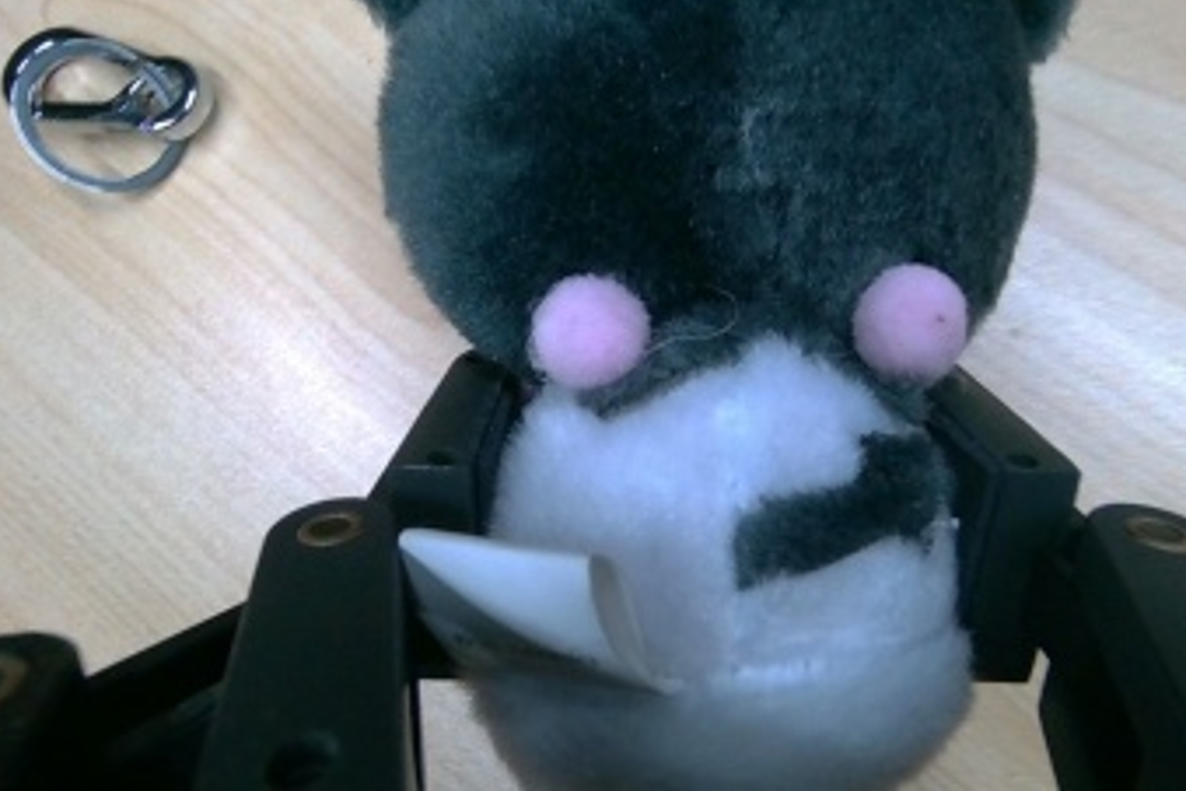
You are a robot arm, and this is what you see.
Question: Which has the larger depth value, the plush toy or the metal snap hook? Reply in plain English.
Answer: The metal snap hook is farther.

Question: How wide is the metal snap hook from the gripper's point of view? No need to be exact. Reply in plain English.
Answer: Something like 4 centimeters.

Question: Measure the straight-line distance from the metal snap hook seen at (159, 106) to the plush toy seen at (704, 134). No need to be exact. Reply in plain English.
Answer: Approximately 14 centimeters.

